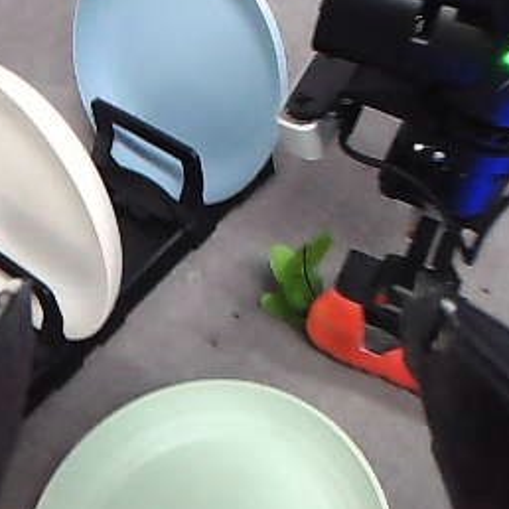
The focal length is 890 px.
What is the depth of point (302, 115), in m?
0.43
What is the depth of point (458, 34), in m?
0.38
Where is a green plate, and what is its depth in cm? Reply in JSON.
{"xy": [208, 502], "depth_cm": 51.9}
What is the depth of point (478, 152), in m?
0.40
